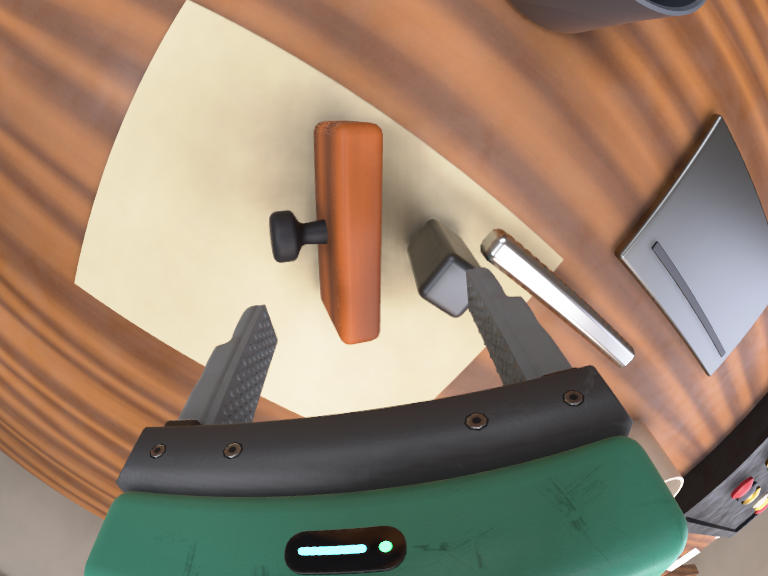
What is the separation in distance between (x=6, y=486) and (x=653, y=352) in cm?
286.6

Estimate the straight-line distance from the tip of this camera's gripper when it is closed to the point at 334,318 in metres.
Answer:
0.06

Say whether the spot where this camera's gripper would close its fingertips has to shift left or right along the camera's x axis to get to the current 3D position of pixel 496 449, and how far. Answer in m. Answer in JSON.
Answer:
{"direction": "right", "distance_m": 0.027}

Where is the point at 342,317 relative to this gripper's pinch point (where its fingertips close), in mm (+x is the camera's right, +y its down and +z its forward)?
(-15, 8, 38)

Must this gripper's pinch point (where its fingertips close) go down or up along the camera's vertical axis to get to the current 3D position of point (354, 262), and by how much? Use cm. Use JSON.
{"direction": "up", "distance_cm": 2.1}

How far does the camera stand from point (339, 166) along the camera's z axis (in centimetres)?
16.6

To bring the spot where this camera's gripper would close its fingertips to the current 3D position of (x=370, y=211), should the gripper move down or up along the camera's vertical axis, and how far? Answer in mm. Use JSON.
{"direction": "up", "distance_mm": 45}

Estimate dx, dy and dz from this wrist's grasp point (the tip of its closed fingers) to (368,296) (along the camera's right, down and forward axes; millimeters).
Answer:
(-1, -4, 35)

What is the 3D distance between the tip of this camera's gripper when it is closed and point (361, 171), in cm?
6.2

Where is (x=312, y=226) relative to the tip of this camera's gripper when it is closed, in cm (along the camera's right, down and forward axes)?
(-3.1, -4.1, 3.5)

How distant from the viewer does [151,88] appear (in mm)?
191

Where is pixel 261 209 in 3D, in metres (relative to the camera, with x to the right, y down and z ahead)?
(-0.080, -0.051, 0.234)

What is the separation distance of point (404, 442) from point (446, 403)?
0.042 ft

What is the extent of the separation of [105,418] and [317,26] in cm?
42.8

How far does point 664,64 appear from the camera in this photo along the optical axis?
19.3 centimetres

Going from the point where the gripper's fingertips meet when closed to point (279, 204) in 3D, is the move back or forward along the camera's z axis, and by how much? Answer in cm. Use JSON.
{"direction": "forward", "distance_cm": 6.9}

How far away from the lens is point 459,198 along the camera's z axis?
23.9 centimetres

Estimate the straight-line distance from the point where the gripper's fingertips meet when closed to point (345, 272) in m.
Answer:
0.03

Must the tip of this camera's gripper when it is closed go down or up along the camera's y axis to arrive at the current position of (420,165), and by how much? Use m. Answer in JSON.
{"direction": "up", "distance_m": 0.085}

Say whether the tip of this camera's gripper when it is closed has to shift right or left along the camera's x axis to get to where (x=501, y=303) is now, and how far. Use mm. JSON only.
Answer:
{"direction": "right", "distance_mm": 48}
